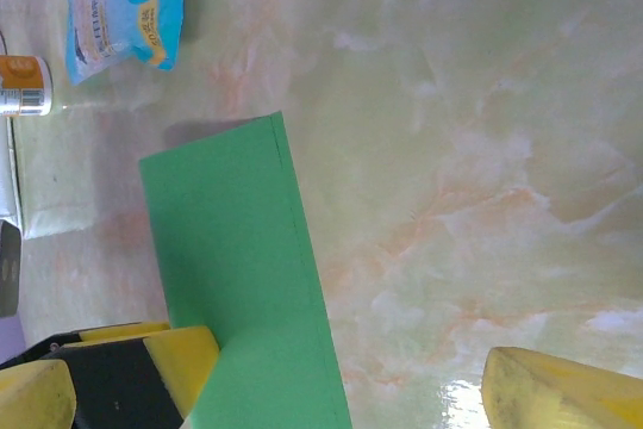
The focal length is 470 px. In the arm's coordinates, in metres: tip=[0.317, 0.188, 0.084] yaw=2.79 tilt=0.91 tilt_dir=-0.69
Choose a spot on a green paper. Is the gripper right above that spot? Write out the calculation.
Green paper: pixel (229, 223)
Where the gripper would land: (460, 285)
Gap right in the image ≈ -0.110 m
Gap up in the image ≈ 0.001 m
Image right, in the arm's axes = (cos(yaw), sin(yaw)) = (cos(2.79), sin(2.79)) = (-0.939, 0.344)
Image up, in the arm's axes = (-sin(yaw), cos(yaw)) = (-0.344, -0.939)
Move = gap right × image right + gap up × image up = -0.110 × (-0.939, 0.344) + 0.001 × (-0.344, -0.939) = (0.103, -0.039) m
New position = tip + move = (0.317, 0.188) + (0.103, -0.039) = (0.420, 0.149) m
Length of the move = √(0.103² + (-0.039)²) = 0.110 m
Lined up (within 0.02 m)? 0.110 ≥ 0.02, so no
